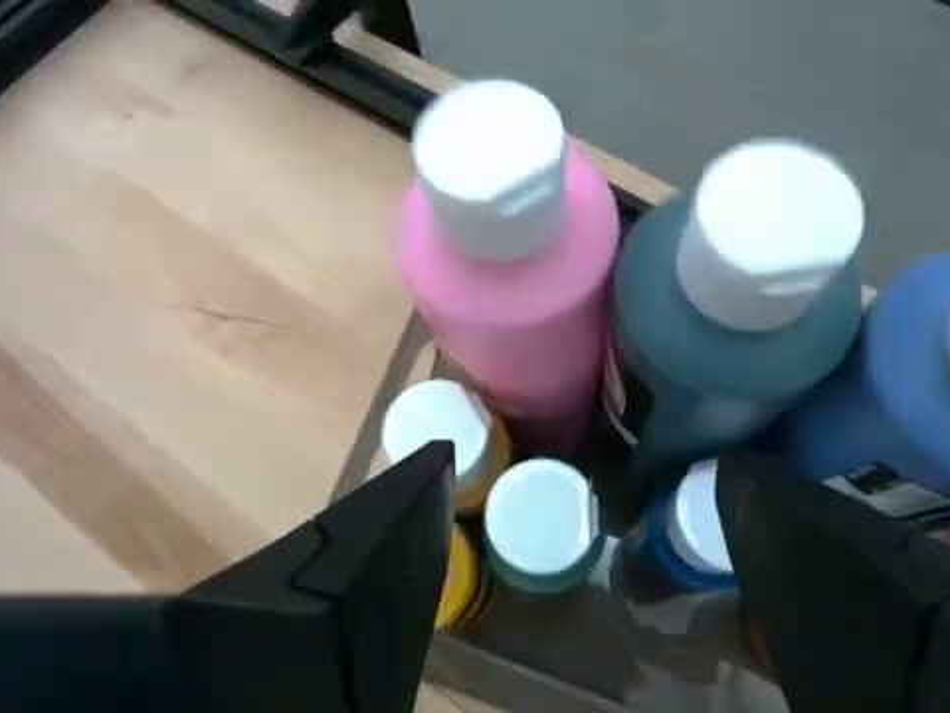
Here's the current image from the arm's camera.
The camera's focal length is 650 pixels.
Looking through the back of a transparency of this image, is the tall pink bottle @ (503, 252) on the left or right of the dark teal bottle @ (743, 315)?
Right
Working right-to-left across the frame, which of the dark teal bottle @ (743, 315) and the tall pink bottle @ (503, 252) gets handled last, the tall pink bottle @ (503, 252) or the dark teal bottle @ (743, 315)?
The tall pink bottle
